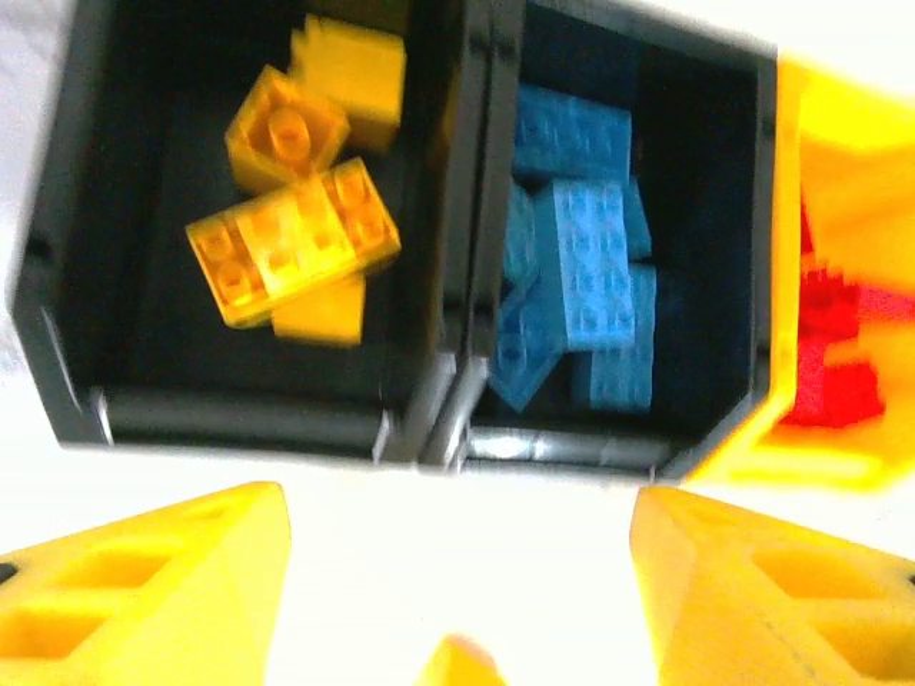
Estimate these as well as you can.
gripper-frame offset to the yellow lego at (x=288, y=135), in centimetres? left by 6.4 centimeters, up by 3.8 centimeters and forward by 14.3 centimeters
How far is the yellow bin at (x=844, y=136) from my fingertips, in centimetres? around 28.9 centimeters
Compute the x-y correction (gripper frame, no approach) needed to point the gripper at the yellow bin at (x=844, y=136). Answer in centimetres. right by 18.5 centimeters and up by 2.6 centimeters
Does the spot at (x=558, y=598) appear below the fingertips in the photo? yes
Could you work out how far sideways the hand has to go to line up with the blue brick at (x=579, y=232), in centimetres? right by 4.6 centimeters
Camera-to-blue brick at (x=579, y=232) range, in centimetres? around 22.5 centimeters
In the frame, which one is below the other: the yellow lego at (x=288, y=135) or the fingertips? the fingertips
